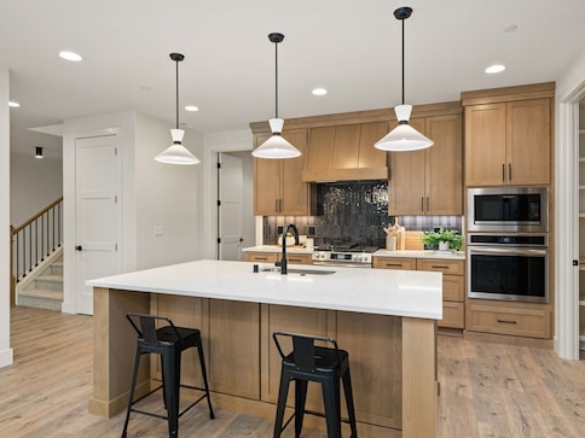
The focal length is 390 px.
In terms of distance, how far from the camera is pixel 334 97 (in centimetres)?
426

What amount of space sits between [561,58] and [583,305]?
232 cm

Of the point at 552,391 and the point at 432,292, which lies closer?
the point at 432,292

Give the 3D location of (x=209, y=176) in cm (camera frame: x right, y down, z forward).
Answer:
(-128, -65, 608)

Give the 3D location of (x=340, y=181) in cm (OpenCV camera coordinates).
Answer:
(64, -50, 521)

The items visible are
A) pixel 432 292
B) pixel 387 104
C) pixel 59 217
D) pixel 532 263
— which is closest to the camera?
pixel 432 292

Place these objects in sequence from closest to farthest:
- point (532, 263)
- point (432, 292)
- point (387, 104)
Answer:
point (432, 292), point (532, 263), point (387, 104)

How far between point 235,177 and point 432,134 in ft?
11.0

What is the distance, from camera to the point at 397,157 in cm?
467

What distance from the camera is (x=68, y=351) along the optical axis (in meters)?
3.76

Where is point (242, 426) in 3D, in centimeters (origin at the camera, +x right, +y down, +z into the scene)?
(-31, 129, 240)

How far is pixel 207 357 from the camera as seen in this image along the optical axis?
265 cm

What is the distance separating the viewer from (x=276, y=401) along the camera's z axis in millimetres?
2472

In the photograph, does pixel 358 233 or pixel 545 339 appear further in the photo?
pixel 358 233

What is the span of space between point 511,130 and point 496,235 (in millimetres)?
1077

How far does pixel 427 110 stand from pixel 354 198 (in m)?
1.44

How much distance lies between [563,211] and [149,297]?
12.0 ft

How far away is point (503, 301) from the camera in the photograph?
3.92 metres

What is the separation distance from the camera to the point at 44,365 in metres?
3.43

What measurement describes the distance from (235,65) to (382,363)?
8.74ft

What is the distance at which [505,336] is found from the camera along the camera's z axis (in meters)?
3.91

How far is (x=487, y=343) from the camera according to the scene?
396 centimetres

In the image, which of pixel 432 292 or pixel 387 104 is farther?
pixel 387 104
